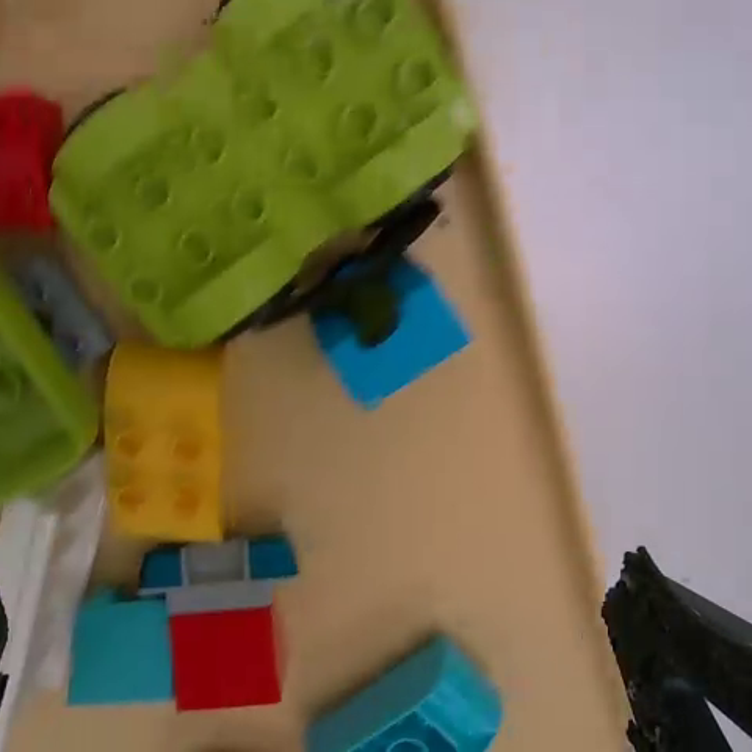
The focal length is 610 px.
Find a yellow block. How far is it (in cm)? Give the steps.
Location: (162, 392)
Endpoints: (105, 442), (220, 442)
Apparent size = 220 − 105 = 115 px
Actual size ≈ 3.2 cm
Distance from the camera = focal length × actual size ÷ apparent size = 610 × 3.2 ÷ 115 = 17.0 cm
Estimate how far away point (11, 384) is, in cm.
16.4
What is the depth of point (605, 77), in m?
0.156
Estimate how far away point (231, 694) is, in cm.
18.6
